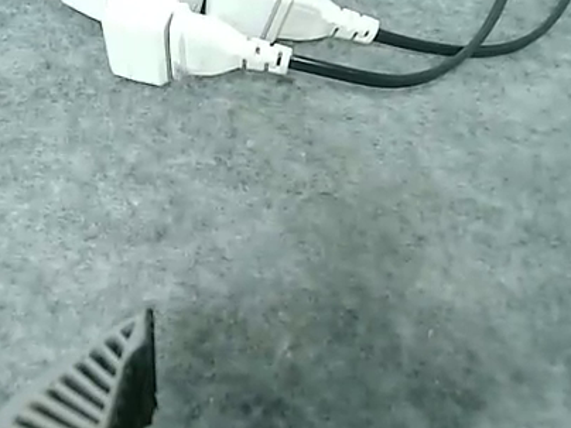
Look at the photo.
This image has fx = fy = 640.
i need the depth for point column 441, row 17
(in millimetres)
Point column 441, row 17 sits about 181 mm away.

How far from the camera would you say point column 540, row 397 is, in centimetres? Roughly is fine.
Close to 16 cm.

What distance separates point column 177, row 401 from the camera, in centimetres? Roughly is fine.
Point column 177, row 401 sits about 14 cm away.

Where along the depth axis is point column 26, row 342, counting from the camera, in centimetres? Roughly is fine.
Somewhere near 14 cm.

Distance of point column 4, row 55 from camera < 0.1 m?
nope

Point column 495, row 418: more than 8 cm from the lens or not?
yep

